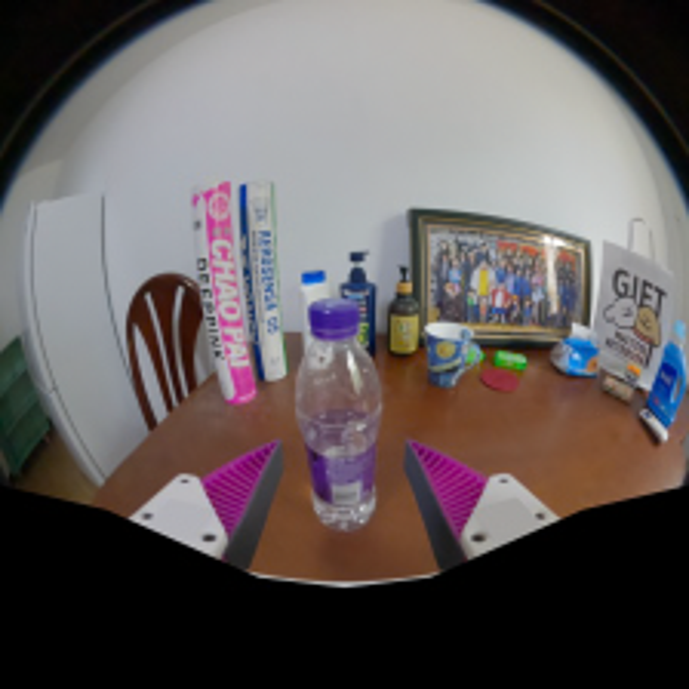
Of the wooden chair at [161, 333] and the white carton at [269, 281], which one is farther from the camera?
the wooden chair
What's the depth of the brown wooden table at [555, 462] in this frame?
26.5 centimetres
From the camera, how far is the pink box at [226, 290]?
38.3 centimetres
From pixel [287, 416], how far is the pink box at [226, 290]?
22.5 centimetres
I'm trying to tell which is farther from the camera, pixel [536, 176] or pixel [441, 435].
pixel [536, 176]
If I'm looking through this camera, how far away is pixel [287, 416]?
42.2 centimetres
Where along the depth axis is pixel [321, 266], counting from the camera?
71.4 centimetres
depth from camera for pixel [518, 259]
58.1 centimetres
